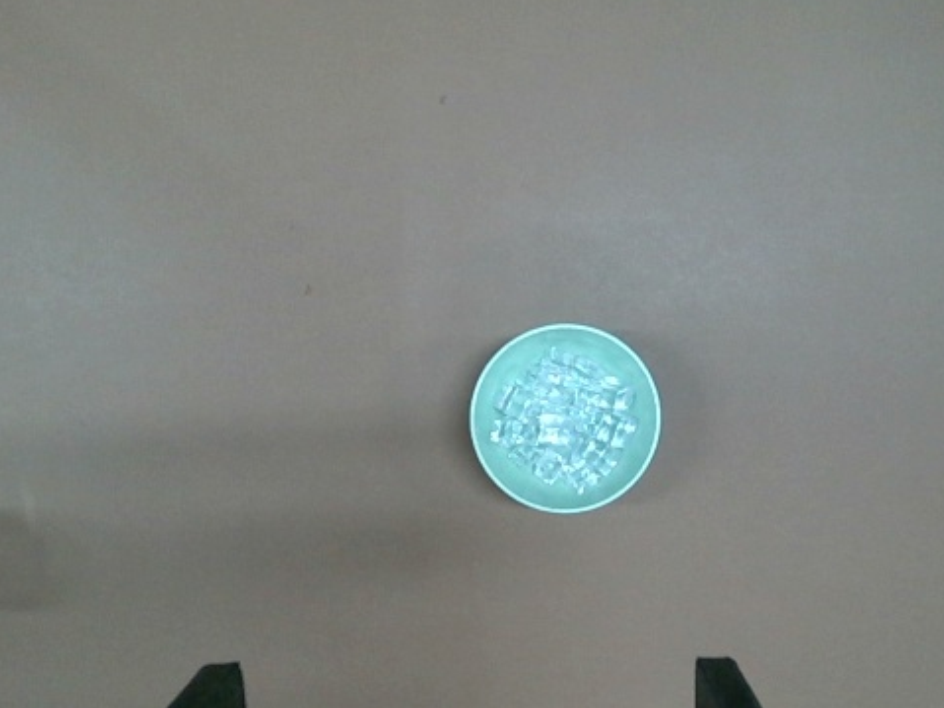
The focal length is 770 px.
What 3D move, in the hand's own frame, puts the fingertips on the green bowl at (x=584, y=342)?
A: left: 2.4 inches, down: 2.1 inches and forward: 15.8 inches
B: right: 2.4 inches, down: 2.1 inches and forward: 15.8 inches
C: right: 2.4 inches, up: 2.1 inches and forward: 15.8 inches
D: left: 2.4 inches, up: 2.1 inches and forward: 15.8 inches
C
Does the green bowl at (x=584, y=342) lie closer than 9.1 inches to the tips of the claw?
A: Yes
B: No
B
